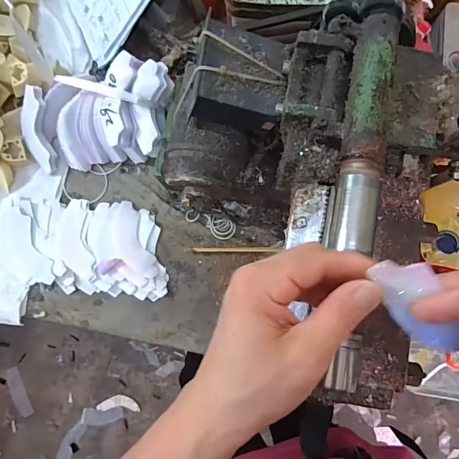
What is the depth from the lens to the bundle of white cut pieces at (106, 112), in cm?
50.1
